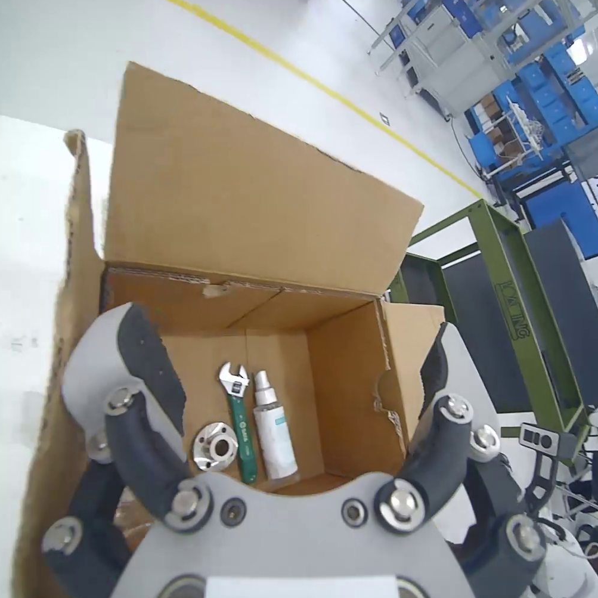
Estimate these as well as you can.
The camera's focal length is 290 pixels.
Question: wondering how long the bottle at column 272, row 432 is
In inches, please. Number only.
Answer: 5.2

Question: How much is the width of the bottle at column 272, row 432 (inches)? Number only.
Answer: 1.5

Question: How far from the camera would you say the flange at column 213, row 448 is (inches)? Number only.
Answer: 12.9

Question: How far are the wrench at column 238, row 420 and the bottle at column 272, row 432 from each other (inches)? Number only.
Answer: 1.8

